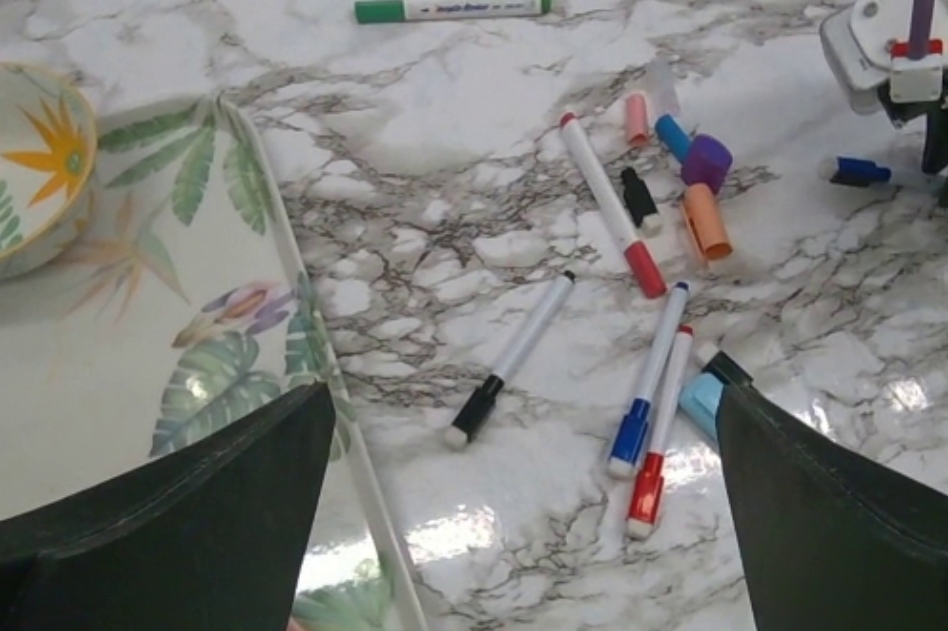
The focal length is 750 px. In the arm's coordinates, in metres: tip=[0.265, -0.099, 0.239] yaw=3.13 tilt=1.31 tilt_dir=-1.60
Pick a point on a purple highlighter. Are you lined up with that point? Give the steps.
Purple highlighter: at (710, 161)
Spot straight below the gripper: (514, 550)
Error right in the image ≈ 0.104 m
Error up in the image ≈ 0.200 m
Image right, in the arm's axes = (cos(yaw), sin(yaw)) = (cos(3.13), sin(3.13)) = (-1.000, 0.012)
Image up, in the arm's axes = (-sin(yaw), cos(yaw)) = (-0.012, -1.000)
Move = error right × image right + error up × image up = 0.104 × (-1.000, 0.012) + 0.200 × (-0.012, -1.000) = (-0.106, -0.199) m
New position = tip + move = (0.265, -0.099) + (-0.106, -0.199) = (0.159, -0.298) m
Distance to move = √((-0.106)² + (-0.199)²) = 0.225 m
Lined up (within 0.02 m)? 0.225 ≥ 0.02, so no
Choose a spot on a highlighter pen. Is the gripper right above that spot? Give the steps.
Highlighter pen: at (477, 408)
Spot straight below the gripper: (514, 550)
Error right in the image ≈ -0.019 m
Error up in the image ≈ 0.065 m
Image right, in the arm's axes = (cos(yaw), sin(yaw)) = (cos(3.13), sin(3.13)) = (-1.000, 0.012)
Image up, in the arm's axes = (-sin(yaw), cos(yaw)) = (-0.012, -1.000)
Move = error right × image right + error up × image up = -0.019 × (-1.000, 0.012) + 0.065 × (-0.012, -1.000) = (0.018, -0.065) m
New position = tip + move = (0.265, -0.099) + (0.018, -0.065) = (0.283, -0.164) m
Distance to move = √(0.018² + (-0.065)²) = 0.067 m
Lined up (within 0.02 m)? 0.067 ≥ 0.02, so no
